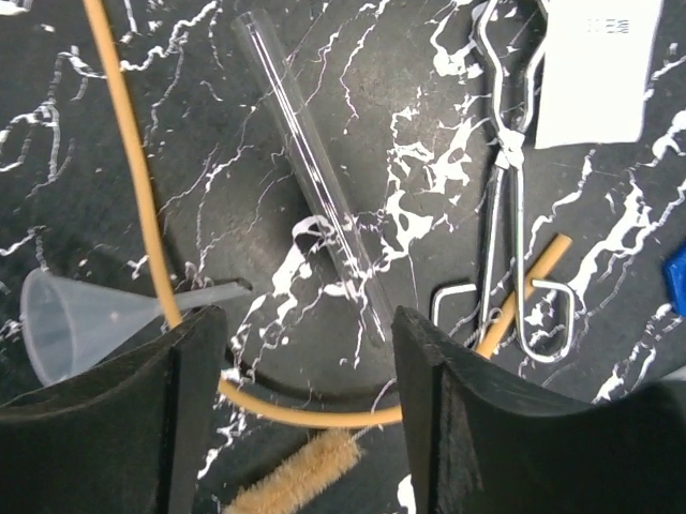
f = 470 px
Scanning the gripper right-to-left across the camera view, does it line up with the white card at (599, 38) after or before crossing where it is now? before
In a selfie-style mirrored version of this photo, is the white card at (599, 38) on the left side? yes
